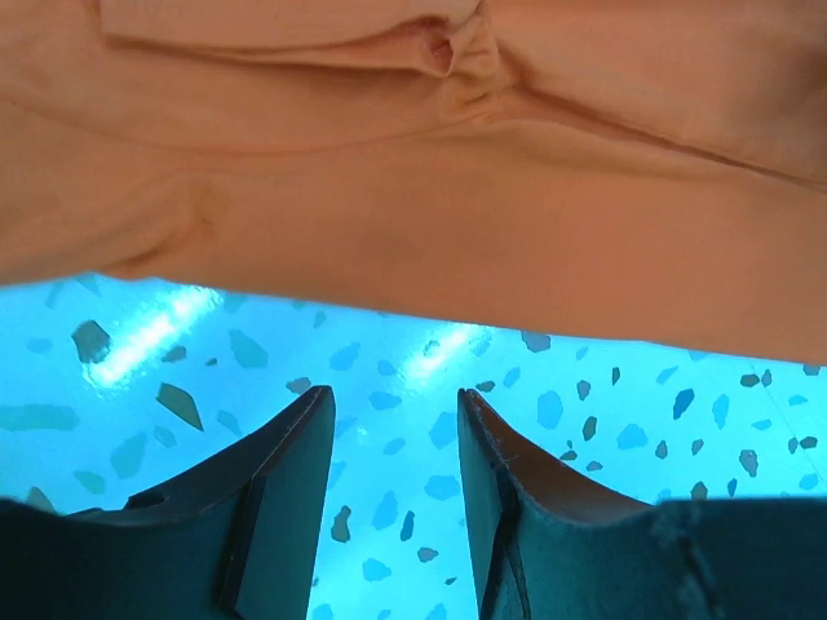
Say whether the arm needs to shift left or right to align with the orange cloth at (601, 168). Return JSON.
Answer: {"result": "right"}
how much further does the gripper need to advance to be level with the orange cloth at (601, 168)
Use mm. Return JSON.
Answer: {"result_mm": 144}
